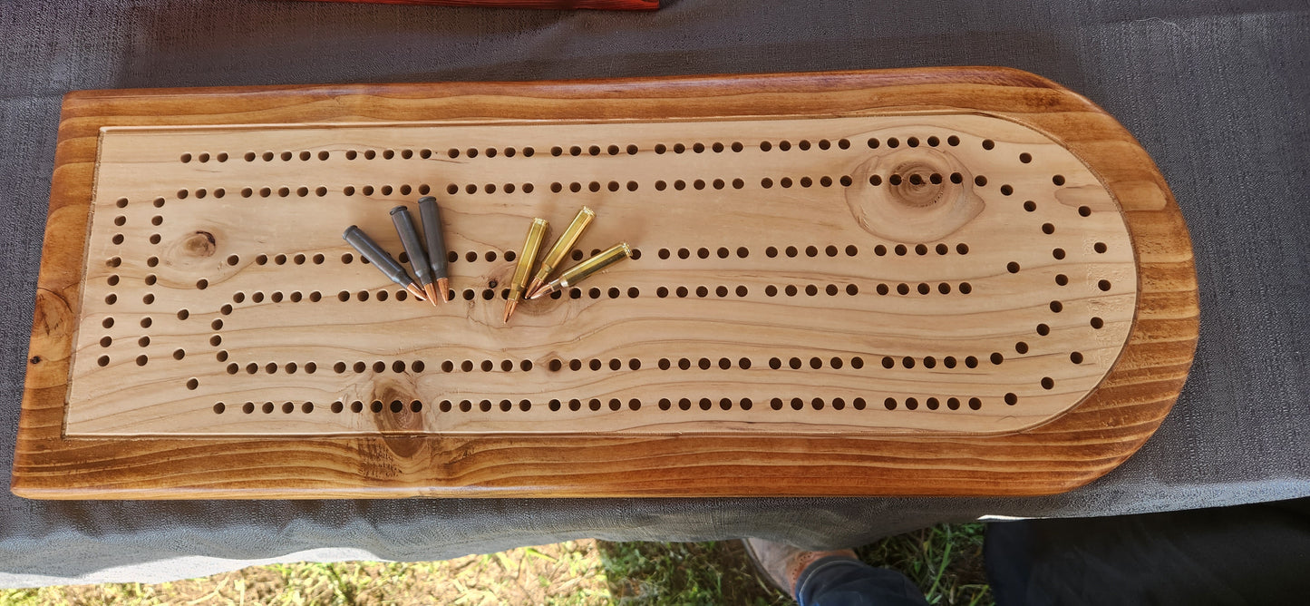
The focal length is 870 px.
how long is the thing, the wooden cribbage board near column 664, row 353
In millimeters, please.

Around 648 millimeters long.

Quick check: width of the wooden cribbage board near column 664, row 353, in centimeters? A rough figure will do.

About 23 centimeters across.

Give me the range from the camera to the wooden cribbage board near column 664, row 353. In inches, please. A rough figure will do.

Maybe 19 inches.

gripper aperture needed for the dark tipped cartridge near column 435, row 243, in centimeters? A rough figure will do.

Roughly 1 centimeter.

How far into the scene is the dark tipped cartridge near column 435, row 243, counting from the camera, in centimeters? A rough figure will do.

Looks like 49 centimeters.

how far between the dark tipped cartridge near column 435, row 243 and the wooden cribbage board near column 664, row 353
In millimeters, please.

Best guess: 144 millimeters.

